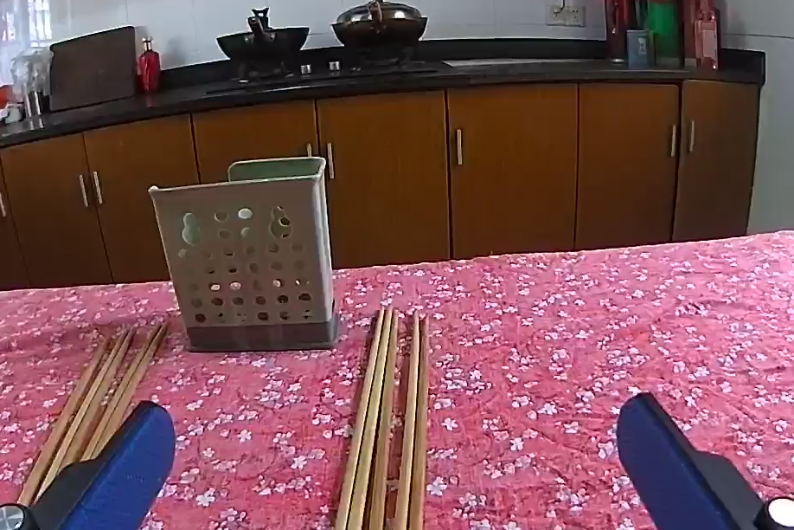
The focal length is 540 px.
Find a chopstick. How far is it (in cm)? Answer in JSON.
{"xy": [361, 407], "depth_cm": 34.8}
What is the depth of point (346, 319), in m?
0.473
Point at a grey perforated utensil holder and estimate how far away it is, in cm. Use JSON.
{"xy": [246, 247], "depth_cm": 39.6}
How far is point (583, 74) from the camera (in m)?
1.537
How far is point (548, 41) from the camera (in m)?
2.035
